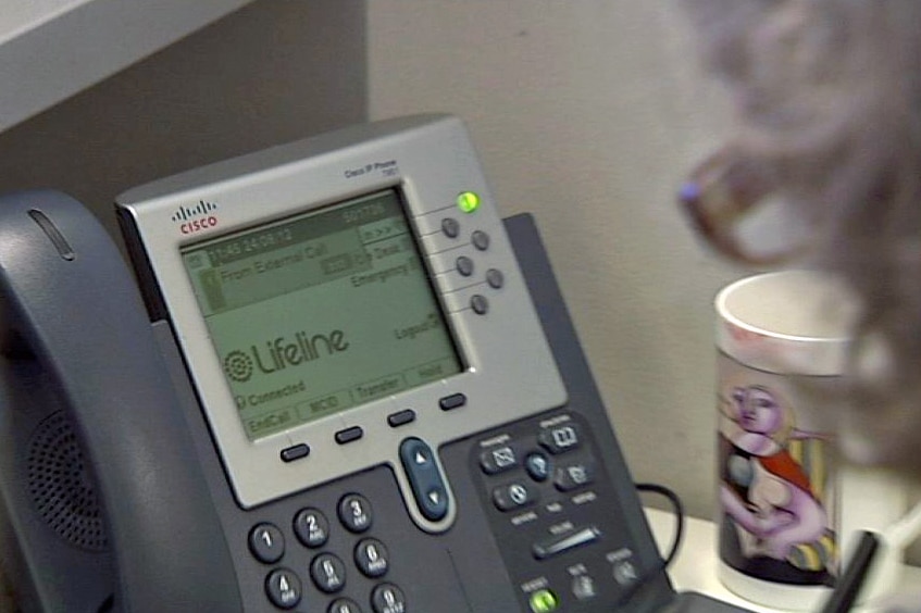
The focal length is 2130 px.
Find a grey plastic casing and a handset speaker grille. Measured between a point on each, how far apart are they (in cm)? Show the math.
Grey plastic casing: at (322, 184), depth ≈ 78.5 cm
Handset speaker grille: at (64, 485), depth ≈ 73.9 cm
Offset across the image ≈ 13.8 cm
Depth offset = 78.5 − 73.9 = 4.6 cm
Straight-line distance = √(offset across the image² + depth offset²) = √(13.8² + 4.6²) = 14.5 cm
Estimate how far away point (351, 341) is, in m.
0.781
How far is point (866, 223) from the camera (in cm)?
46.7
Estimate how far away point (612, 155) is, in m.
0.893
